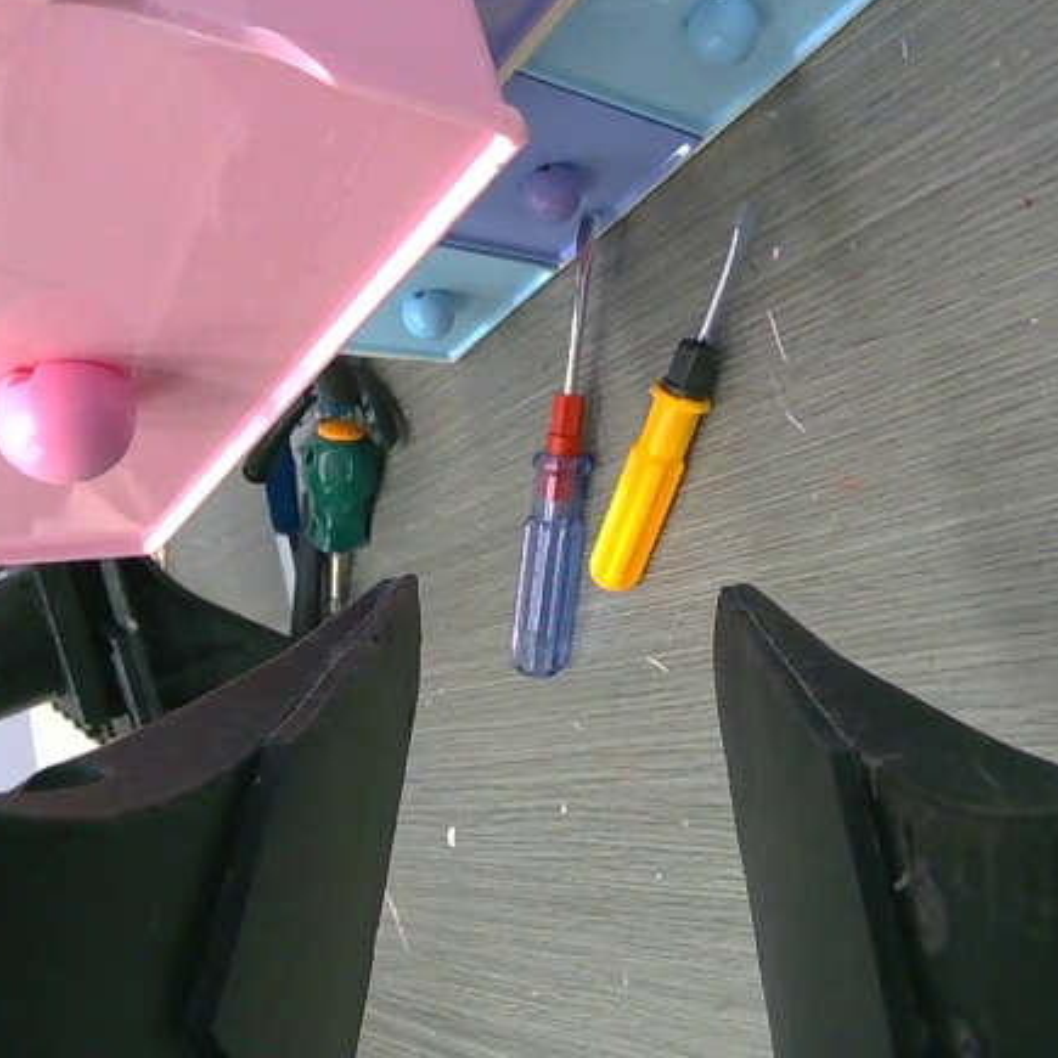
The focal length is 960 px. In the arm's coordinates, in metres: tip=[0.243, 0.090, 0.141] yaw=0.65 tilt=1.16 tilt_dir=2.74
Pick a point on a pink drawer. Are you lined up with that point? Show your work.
Pink drawer: at (113, 152)
Spot straight below the gripper: (971, 573)
Offset right in the image ≈ 0.010 m (as if seen from straight overhead; perspective puts the point's pixel left of the landing spot)
Offset up in the image ≈ 0.051 m
Image right, in the arm's axes = (cos(yaw), sin(yaw)) = (cos(0.65), sin(0.65)) = (0.796, 0.605)
Image up, in the arm's axes = (-sin(yaw), cos(yaw)) = (-0.605, 0.796)
Move = offset right × image right + offset up × image up = 0.010 × (0.796, 0.605) + 0.051 × (-0.605, 0.796) = (-0.023, 0.047) m
New position = tip + move = (0.243, 0.090) + (-0.023, 0.047) = (0.220, 0.137) m
Distance to move = √((-0.023)² + 0.047²) = 0.052 m
Lined up (within 0.02 m)? 0.052 ≥ 0.02, so no
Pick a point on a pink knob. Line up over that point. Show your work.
Pink knob: at (64, 414)
Spot straight below the gripper: (971, 573)
Offset right in the image ≈ -0.031 m
Offset up in the image ≈ 0.027 m
Image right, in the arm's axes = (cos(yaw), sin(yaw)) = (cos(0.65), sin(0.65)) = (0.796, 0.605)
Image up, in the arm's axes = (-sin(yaw), cos(yaw)) = (-0.605, 0.796)
Move = offset right × image right + offset up × image up = -0.031 × (0.796, 0.605) + 0.027 × (-0.605, 0.796) = (-0.041, 0.003) m
New position = tip + move = (0.243, 0.090) + (-0.041, 0.003) = (0.202, 0.093) m
Distance to move = √((-0.041)² + 0.003²) = 0.041 m
Lined up already (within 0.02 m)? 0.041 ≥ 0.02, so no
